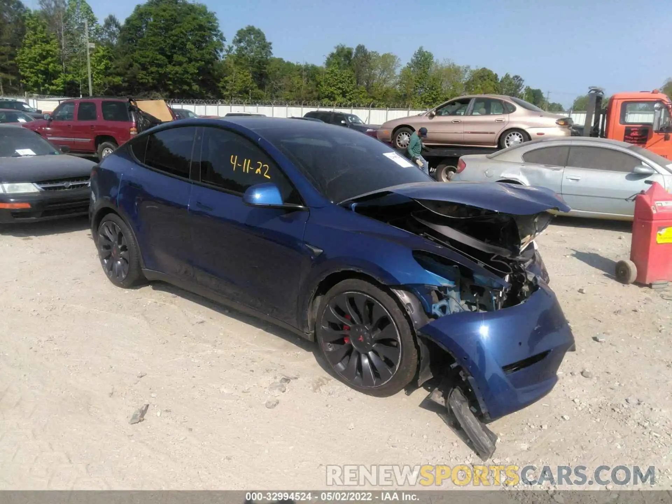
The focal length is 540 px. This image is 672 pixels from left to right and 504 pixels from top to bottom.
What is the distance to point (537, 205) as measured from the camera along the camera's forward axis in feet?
10.8

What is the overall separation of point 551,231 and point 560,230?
0.53ft

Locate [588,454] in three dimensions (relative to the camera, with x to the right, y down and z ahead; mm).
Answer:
(1454, 1168, 3109)

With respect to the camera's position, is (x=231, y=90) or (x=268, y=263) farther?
(x=231, y=90)

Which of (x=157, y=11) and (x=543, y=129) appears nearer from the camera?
(x=543, y=129)

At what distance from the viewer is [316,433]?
3268 millimetres

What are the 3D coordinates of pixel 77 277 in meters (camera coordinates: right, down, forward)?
(-2.84, 0.27, 5.92)

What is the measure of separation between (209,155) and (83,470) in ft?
8.50

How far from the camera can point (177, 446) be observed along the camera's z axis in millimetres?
3143

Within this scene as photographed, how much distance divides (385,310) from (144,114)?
482 inches

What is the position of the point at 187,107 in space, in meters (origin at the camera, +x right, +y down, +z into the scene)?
(-12.69, -12.36, 46.25)

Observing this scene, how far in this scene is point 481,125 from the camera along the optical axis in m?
13.0

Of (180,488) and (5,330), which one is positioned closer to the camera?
(180,488)

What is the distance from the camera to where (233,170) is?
4359mm

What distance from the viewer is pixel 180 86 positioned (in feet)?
239

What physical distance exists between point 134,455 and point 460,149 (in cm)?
1016

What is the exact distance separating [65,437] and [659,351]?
4.38 meters

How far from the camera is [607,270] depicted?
6527 millimetres

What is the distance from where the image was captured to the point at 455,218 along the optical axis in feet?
11.5

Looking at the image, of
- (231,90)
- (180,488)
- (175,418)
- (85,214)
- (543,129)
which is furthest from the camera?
(231,90)

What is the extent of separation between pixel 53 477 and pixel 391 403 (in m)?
2.00

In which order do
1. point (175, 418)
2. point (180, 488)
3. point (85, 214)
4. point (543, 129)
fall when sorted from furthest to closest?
point (543, 129) → point (85, 214) → point (175, 418) → point (180, 488)

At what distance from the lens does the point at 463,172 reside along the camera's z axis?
940 cm
